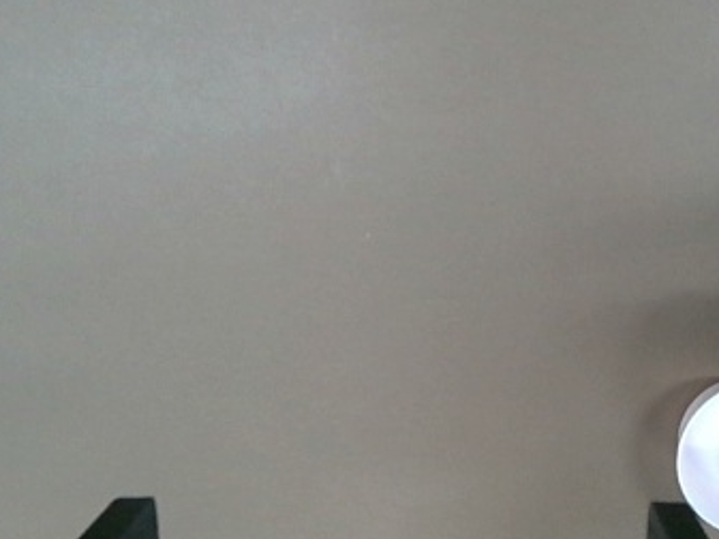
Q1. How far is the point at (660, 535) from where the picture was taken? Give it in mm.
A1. 141 mm

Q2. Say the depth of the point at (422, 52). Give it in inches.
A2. 23.5 in

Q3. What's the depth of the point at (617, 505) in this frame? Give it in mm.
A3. 635 mm

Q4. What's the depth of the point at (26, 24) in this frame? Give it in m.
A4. 0.636 m

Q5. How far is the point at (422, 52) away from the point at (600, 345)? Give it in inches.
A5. 10.1 in

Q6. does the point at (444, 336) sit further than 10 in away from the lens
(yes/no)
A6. yes

